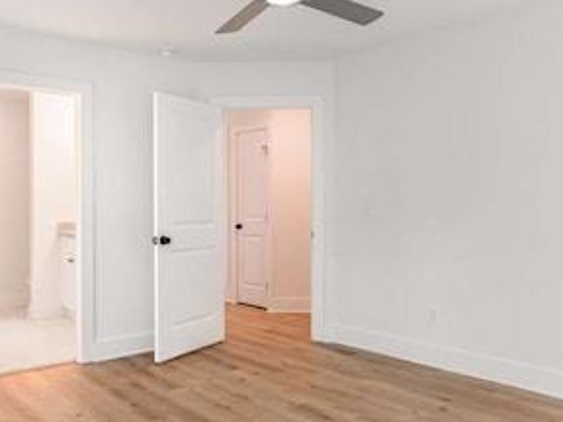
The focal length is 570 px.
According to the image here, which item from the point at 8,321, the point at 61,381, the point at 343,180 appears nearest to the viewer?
the point at 61,381

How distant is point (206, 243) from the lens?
487 centimetres

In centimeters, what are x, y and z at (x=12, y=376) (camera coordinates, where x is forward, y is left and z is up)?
(400, 190, -117)

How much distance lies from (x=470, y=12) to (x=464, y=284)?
187 centimetres

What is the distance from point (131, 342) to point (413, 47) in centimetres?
323

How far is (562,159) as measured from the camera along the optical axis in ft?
11.7

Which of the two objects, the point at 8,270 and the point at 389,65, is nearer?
the point at 389,65

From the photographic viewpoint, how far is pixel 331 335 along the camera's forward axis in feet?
16.3

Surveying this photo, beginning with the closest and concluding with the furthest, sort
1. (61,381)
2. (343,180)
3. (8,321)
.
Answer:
(61,381) → (343,180) → (8,321)

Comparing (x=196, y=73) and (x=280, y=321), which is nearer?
(x=196, y=73)

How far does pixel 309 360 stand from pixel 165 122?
85.5 inches

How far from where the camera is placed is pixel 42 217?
6003 millimetres

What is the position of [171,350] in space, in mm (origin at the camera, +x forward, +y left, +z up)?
(4429, 861, -1090)

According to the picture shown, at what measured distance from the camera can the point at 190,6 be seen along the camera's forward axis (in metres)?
3.52

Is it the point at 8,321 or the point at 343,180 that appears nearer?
the point at 343,180

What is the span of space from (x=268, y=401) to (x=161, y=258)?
148cm

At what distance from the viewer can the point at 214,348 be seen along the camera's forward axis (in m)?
4.79

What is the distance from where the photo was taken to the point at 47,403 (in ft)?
11.4

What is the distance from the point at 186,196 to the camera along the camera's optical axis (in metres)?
4.67

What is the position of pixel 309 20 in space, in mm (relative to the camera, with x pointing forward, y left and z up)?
(3828, -191, 1281)

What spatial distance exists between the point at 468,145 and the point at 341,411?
2.04 m

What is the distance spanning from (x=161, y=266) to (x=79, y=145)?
1.12 metres

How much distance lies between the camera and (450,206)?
4.15m
